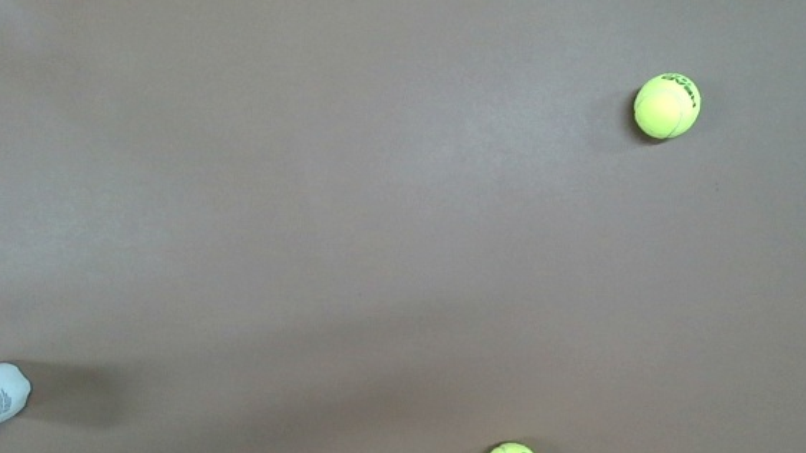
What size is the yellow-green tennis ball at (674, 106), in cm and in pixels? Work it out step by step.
Actual size ~ 6.6 cm
Opposite edges: (634, 106), (700, 106)
Size in pixels = 700 - 634 = 66 px
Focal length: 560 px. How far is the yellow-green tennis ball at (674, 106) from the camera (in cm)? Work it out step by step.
Distance from the camera = focal length * actual size / size in pixels = 560 * 6.6 / 66 = 56.0 cm
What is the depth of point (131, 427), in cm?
70.2
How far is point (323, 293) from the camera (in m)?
0.67
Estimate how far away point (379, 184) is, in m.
0.64
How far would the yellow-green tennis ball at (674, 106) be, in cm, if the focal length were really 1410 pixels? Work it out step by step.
Distance from the camera = focal length * actual size / size in pixels = 1410 * 6.6 / 66 = 141.0 cm
